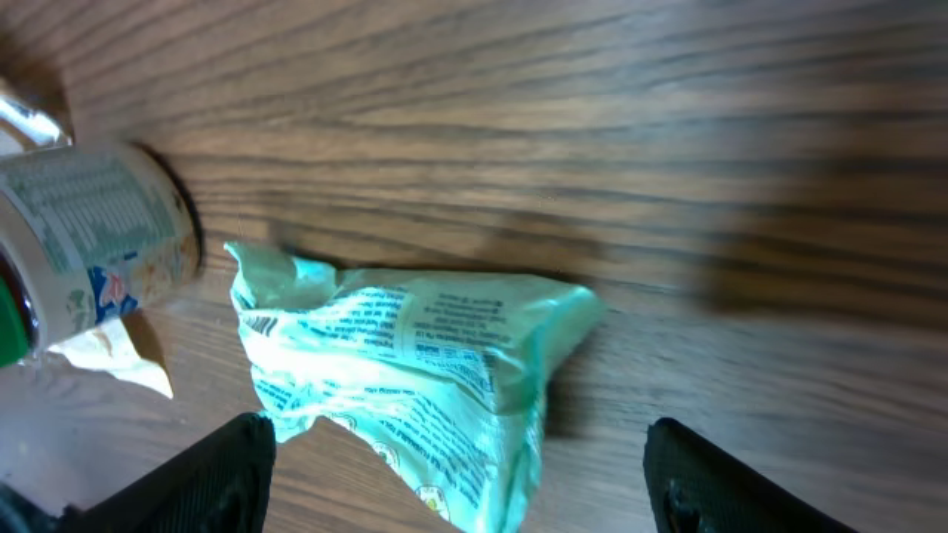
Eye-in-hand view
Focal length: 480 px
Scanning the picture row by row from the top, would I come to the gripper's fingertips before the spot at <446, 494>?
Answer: yes
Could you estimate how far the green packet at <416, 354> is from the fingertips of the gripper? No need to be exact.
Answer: roughly 3cm
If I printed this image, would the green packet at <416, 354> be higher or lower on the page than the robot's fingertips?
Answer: higher
